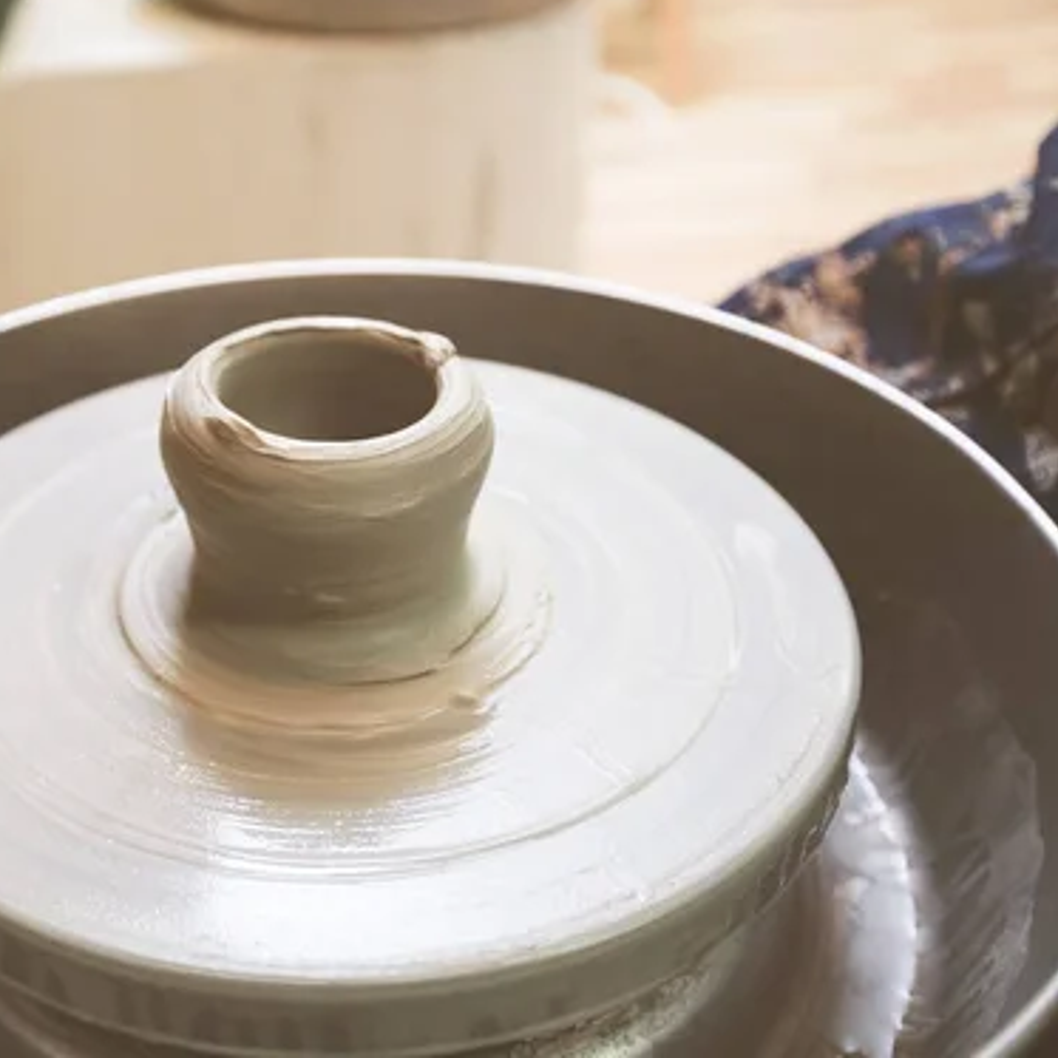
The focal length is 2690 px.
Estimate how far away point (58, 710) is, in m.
0.74
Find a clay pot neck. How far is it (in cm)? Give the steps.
Pixel: (333, 494)
Edge pixels: (287, 321), (378, 679)
Size in the image = sqrt((378 - 287)**2 + (679 - 321)**2) = 369 px
Physical size ~ 10.0 cm
Distance = focal length * physical size / size in the image = 2690 * 10.0 / 369 = 72.9 cm
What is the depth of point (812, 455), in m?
0.89
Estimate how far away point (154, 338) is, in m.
0.94
